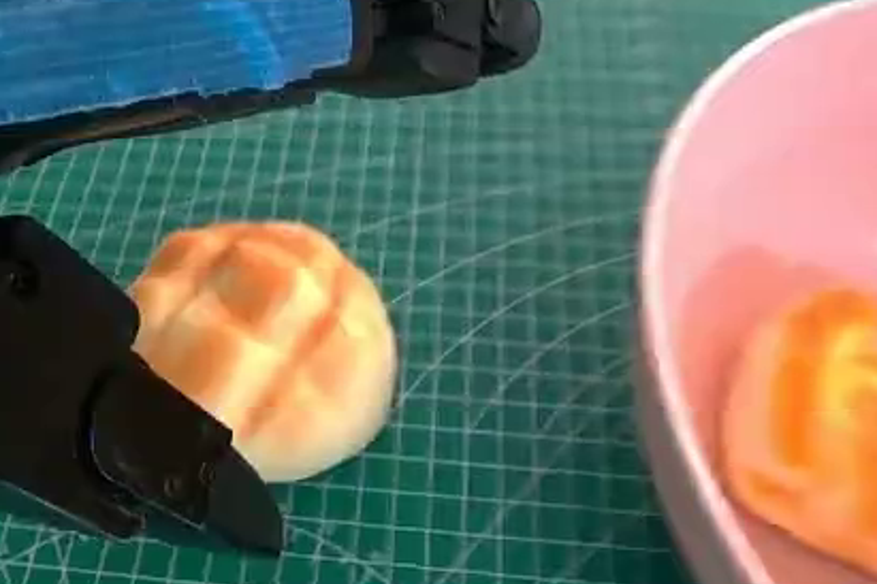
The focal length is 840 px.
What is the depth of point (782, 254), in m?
0.24
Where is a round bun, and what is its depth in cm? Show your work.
Location: (269, 346)
Endpoints: (172, 233), (374, 435)
Apparent size = √((374 - 172)² + (435 - 233)²) = 286 px
True size ≈ 7.6 cm
Depth = focal length · true size / apparent size = 840 · 7.6 / 286 = 22.3 cm
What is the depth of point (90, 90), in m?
0.06
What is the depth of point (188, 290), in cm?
21.4
